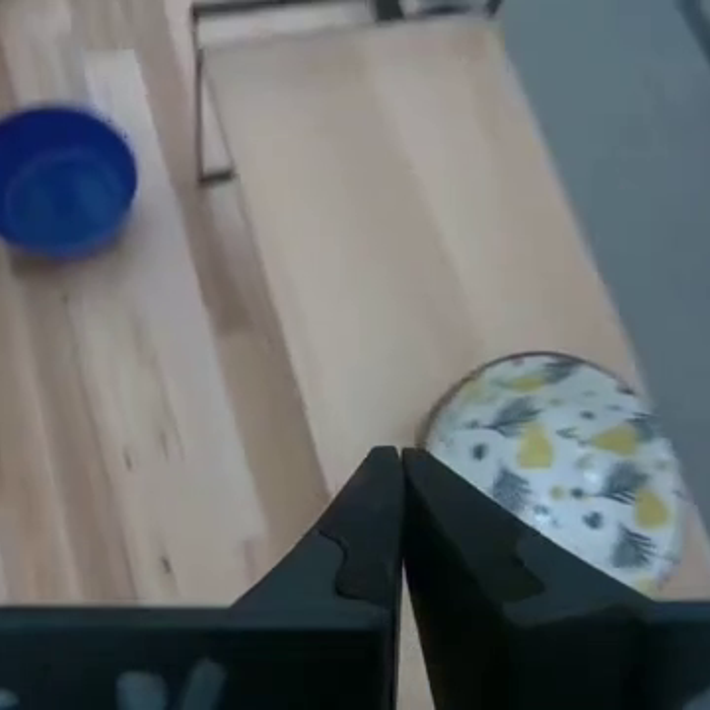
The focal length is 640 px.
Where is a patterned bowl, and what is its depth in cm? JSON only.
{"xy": [543, 430], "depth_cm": 32.0}
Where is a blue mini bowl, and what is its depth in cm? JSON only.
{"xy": [52, 166], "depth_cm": 50.9}
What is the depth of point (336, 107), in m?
0.392
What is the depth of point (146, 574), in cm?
43.8
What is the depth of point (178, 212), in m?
0.520
